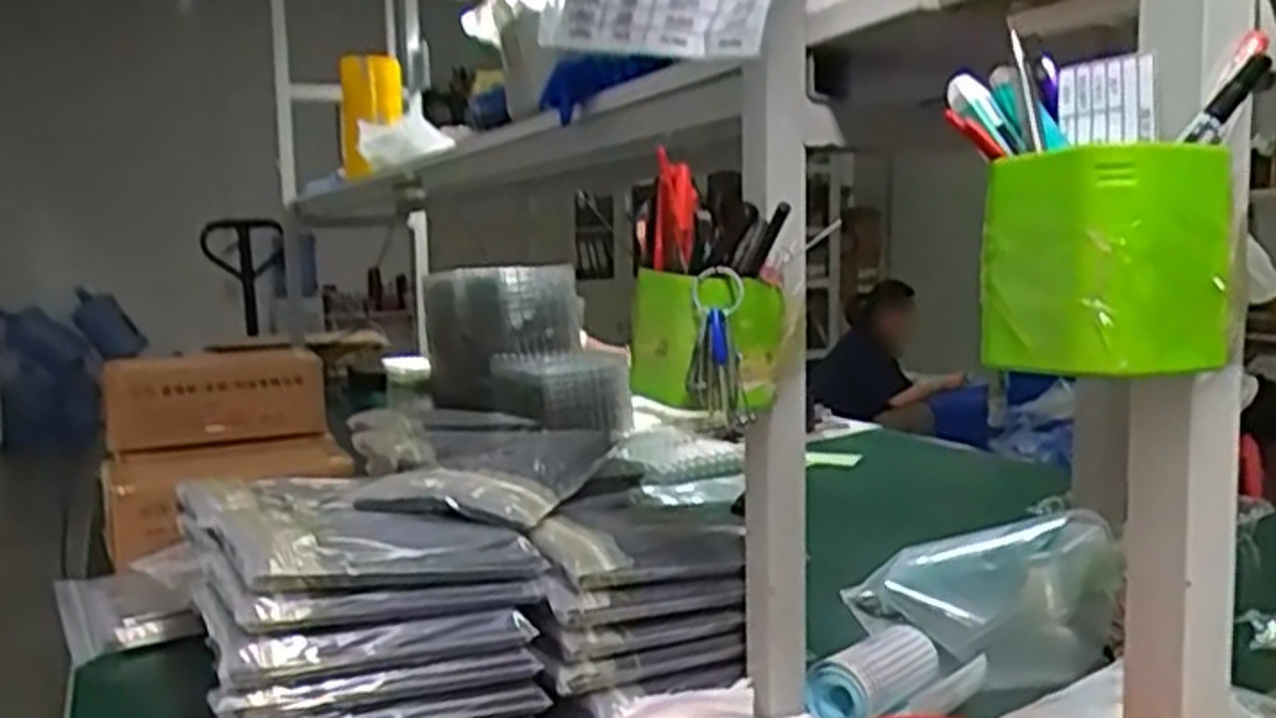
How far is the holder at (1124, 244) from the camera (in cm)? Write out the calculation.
Edges: (980, 254), (1236, 254)
Physical span ≈ 9.7 cm
Span in pixels = 1236 − 980 = 256 px
Focal length ≈ 1040 px
Distance = focal length × physical span / span in pixels = 1040 × 9.7 / 256 = 39.4 cm
